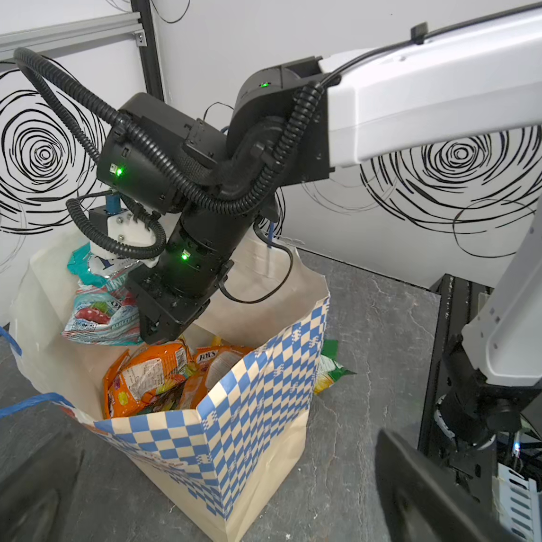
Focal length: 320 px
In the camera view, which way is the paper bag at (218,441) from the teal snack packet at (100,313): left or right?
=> right
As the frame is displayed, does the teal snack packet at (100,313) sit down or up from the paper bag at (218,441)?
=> up
